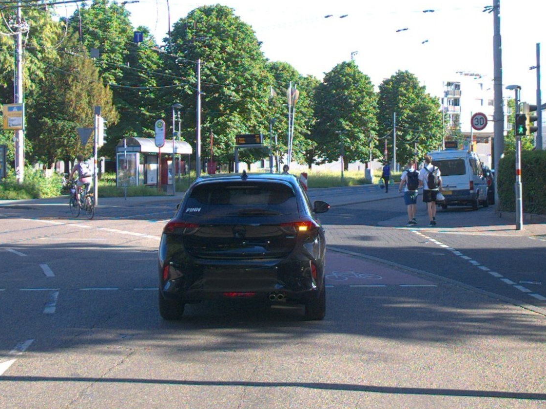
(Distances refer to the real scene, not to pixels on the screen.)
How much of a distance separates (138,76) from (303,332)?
2217 inches

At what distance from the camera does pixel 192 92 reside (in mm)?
57274

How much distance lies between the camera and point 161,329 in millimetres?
7556

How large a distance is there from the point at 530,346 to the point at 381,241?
9.57 metres

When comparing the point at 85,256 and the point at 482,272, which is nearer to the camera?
the point at 482,272

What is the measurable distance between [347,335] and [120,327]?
2184mm

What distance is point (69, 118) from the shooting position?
154ft

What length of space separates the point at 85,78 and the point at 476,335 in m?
43.2

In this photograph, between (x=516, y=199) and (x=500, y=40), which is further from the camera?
(x=500, y=40)

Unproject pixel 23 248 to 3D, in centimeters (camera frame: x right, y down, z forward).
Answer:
(-472, 78, 1514)

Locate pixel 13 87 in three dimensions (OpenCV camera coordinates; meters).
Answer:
(-15.98, -6.92, 48.91)

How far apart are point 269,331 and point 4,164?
35.6 meters

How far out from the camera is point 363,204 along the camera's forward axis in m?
32.3

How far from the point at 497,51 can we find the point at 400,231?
9610 mm

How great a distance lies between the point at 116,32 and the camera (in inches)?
2283

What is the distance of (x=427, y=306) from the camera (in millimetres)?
8853

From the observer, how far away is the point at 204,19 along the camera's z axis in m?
58.4

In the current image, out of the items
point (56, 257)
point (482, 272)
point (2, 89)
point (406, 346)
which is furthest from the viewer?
point (2, 89)

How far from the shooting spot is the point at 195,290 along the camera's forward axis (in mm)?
7516

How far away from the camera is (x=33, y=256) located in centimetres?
1357

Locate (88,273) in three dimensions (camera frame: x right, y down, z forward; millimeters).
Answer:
(-2651, 943, 11511)

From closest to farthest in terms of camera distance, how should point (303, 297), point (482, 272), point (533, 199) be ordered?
point (303, 297), point (482, 272), point (533, 199)
